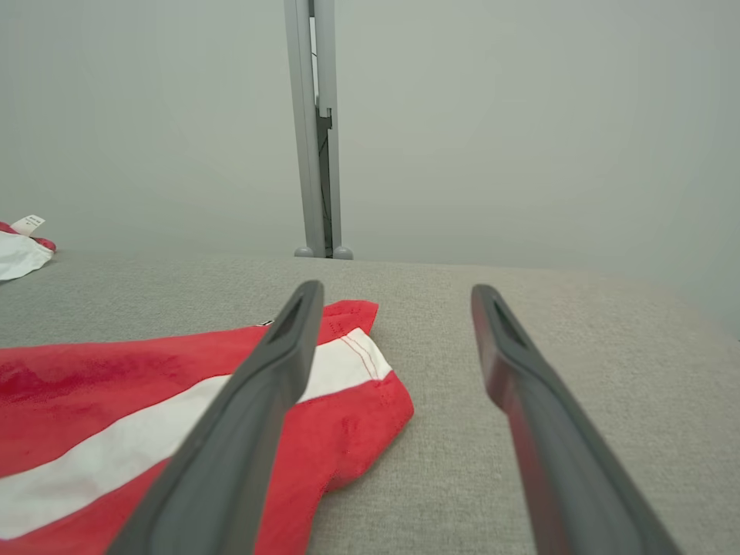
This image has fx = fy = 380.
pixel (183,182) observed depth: 0.741 meters
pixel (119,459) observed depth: 0.188 meters
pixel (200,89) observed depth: 0.660 meters
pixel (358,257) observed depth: 0.784 meters
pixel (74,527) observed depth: 0.169 meters
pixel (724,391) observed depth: 0.255 meters
